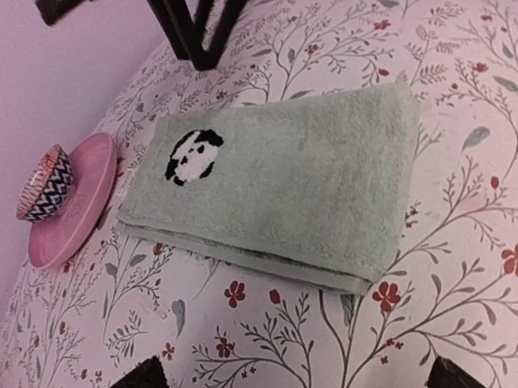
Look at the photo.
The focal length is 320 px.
In the camera's image, would moving the black-and-white panda motif straight to the right head it toward the thick lip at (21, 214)?

no

A graduated filter darkens the photo progressively toward its top edge. Which of the thick lip or the black-and-white panda motif gets darkened more?

the black-and-white panda motif

Which way should I push the black-and-white panda motif to get it farther from the thick lip: right or left, from the camera's view?

right

If you pan a magnifier downward starting at the photo's top edge, which of the thick lip or the black-and-white panda motif does it pass over first?

the black-and-white panda motif

